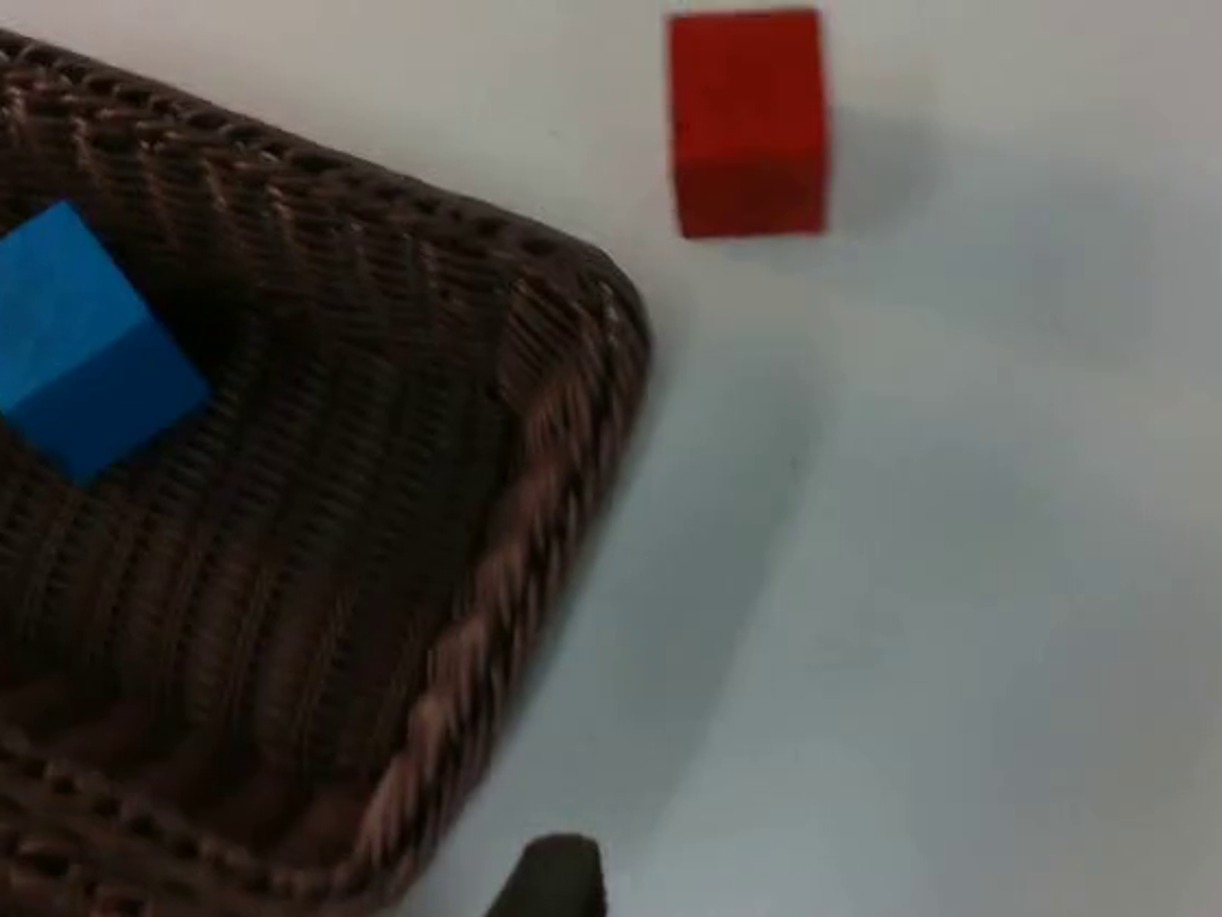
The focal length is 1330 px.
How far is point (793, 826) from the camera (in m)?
0.389
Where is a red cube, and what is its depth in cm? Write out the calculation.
Pixel: (749, 123)
Endpoints: (670, 126), (827, 120)
Size in the image = √((827 − 670)² + (126 − 120)²) = 157 px
Physical size ≈ 4.7 cm
Depth = focal length × physical size ÷ size in the image = 1330 × 4.7 ÷ 157 = 39.8 cm
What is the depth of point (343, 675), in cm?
39.4
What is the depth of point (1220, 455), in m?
0.411
